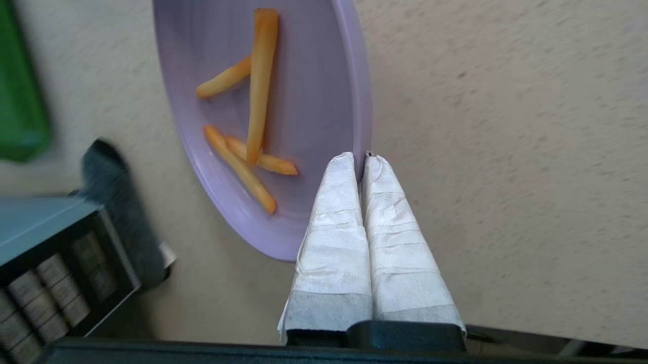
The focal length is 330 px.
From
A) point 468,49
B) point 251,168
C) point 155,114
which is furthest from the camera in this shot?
point 155,114

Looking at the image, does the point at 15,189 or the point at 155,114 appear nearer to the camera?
the point at 155,114

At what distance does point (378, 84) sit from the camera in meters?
0.22

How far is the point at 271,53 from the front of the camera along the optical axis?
7.32 inches

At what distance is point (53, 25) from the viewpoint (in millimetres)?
260

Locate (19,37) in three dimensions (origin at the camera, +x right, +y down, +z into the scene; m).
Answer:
(-0.256, -0.124, 0.272)

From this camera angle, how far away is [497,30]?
0.19 metres

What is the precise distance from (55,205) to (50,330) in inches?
4.48

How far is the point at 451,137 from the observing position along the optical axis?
22.4 centimetres

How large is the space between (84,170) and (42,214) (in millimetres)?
50

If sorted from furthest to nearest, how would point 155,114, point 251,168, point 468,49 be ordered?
point 155,114, point 251,168, point 468,49

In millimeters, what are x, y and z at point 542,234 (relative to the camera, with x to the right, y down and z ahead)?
(159, 36, 237)

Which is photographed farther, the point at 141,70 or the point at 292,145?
the point at 141,70

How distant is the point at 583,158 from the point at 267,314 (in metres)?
0.32

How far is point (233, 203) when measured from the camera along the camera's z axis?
24.6 centimetres

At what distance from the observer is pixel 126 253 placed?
331mm

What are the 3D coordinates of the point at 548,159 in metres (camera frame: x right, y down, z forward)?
(0.147, -0.017, 0.213)

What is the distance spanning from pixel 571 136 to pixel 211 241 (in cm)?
31.2

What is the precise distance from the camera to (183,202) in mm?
317

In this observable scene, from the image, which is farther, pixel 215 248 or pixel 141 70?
pixel 215 248

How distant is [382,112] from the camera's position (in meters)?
0.23

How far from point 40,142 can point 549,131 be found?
1.394 feet

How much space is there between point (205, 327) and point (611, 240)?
415 millimetres
